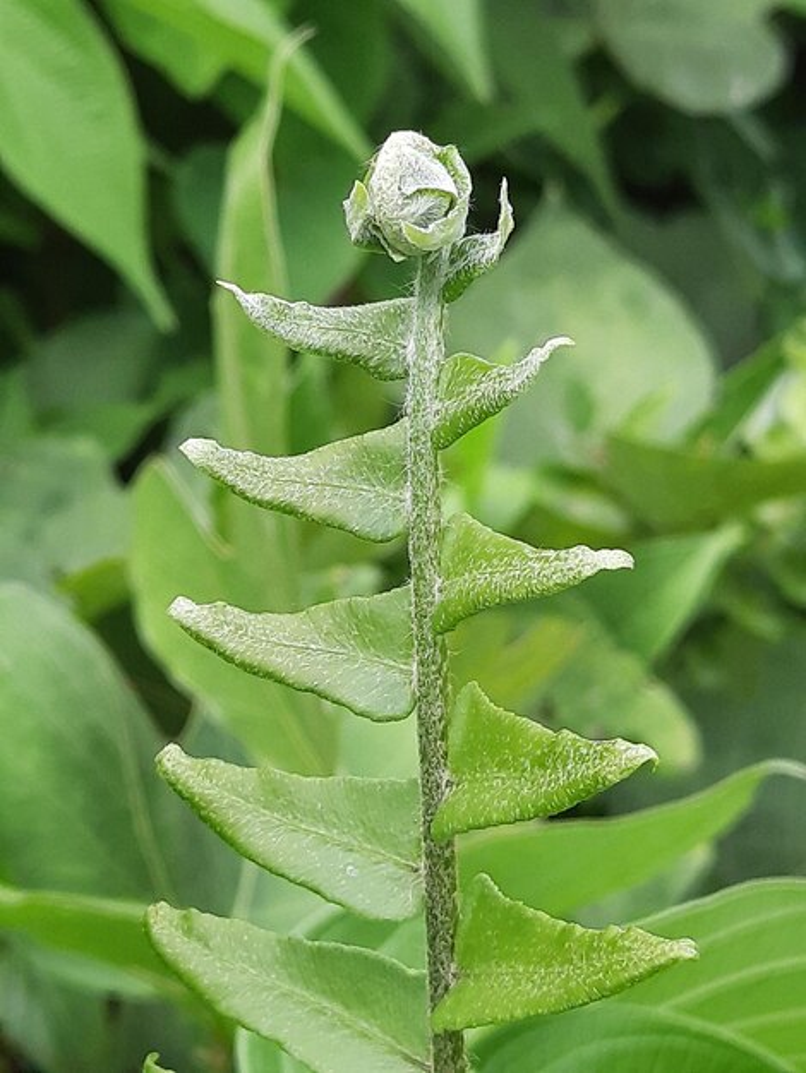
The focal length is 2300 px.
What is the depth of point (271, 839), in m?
0.202
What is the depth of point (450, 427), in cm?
19.2
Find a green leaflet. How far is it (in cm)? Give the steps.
Pixel: (312, 828)
Edge pixels: (158, 767), (419, 873)
Size in the image = √((419 - 158)² + (873 - 767)²) = 282 px
Real size ≈ 2.5 cm
Depth = focal length · real size / size in the image = 2300 · 2.5 / 282 = 20.4 cm
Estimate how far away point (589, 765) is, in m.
0.189
